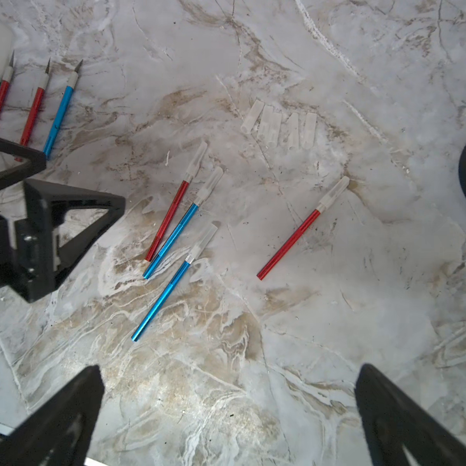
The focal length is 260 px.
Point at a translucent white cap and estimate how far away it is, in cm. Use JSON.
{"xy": [340, 186], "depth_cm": 28.5}
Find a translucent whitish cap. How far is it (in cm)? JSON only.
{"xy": [205, 191], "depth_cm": 29.6}
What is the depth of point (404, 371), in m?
0.257
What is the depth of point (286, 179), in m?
0.301
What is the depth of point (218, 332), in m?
0.275
